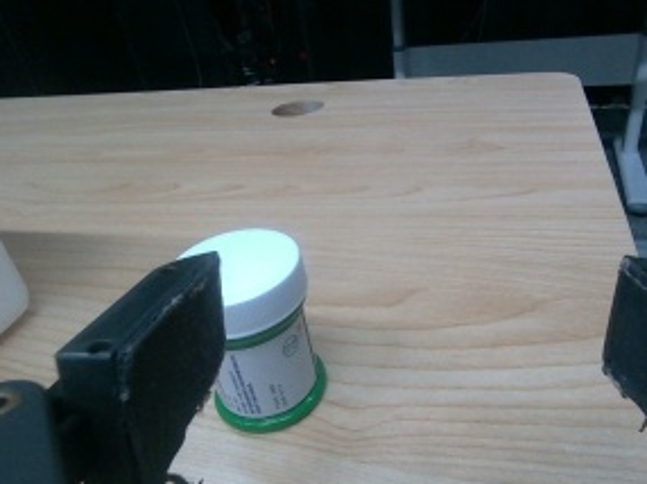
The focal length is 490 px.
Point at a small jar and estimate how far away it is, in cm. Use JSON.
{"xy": [272, 378], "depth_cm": 15.2}
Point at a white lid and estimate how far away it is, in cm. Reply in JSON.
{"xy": [261, 263], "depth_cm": 14.6}
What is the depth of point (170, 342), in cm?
7.3
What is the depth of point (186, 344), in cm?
7.8
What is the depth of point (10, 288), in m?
0.213
